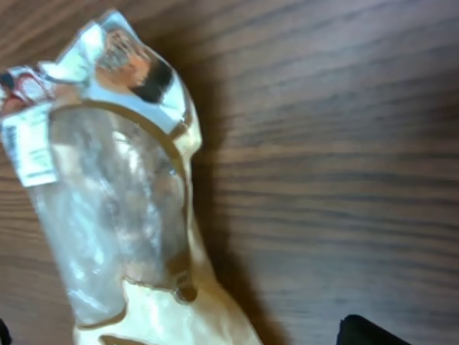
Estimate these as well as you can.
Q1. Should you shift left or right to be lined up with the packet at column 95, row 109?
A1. left

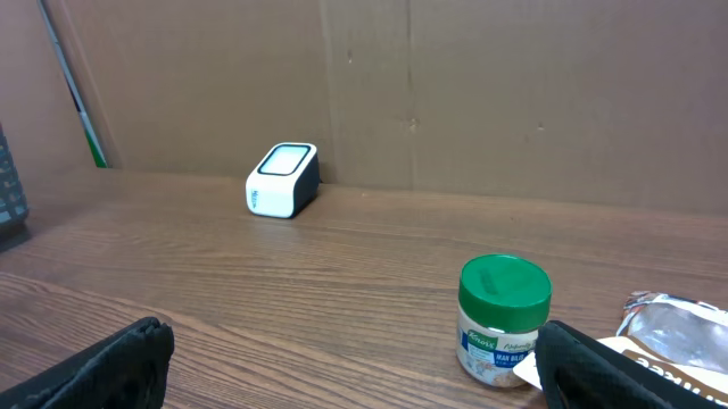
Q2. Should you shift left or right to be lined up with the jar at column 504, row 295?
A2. right

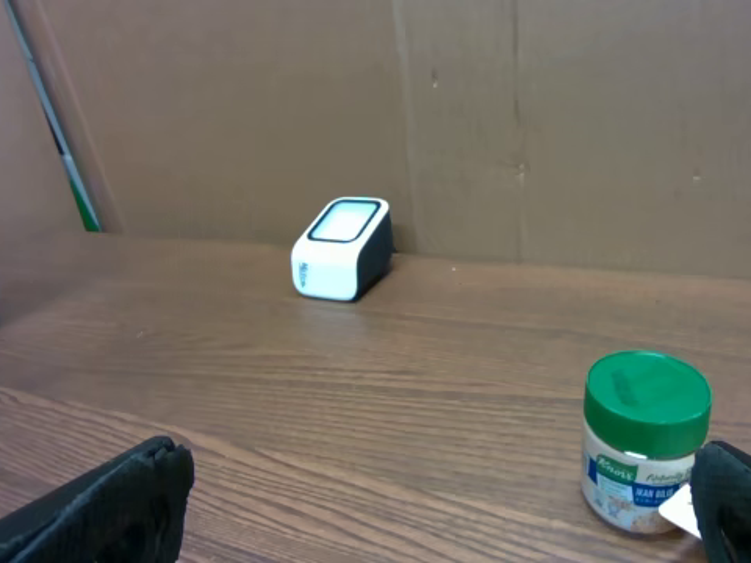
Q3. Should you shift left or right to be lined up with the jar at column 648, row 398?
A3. right

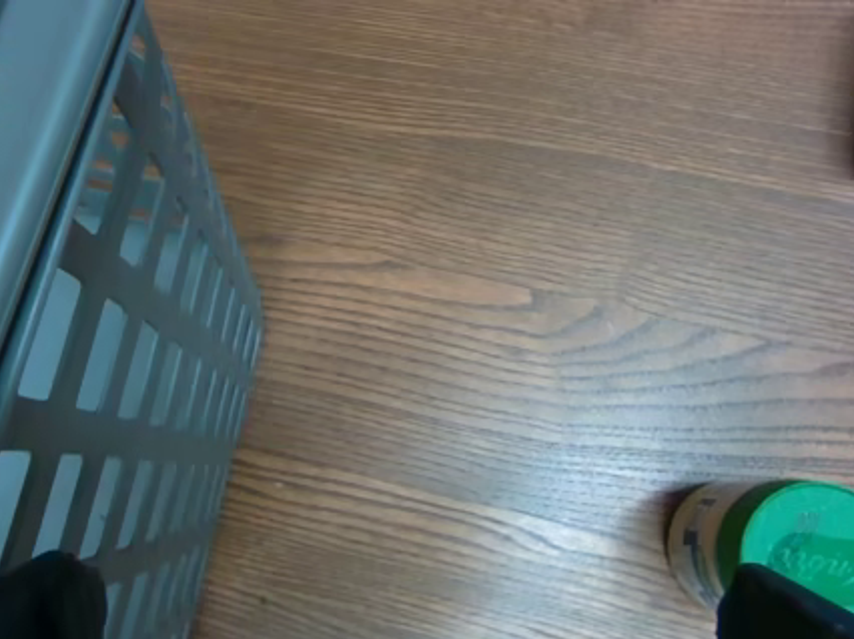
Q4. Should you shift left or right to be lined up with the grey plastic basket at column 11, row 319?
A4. left

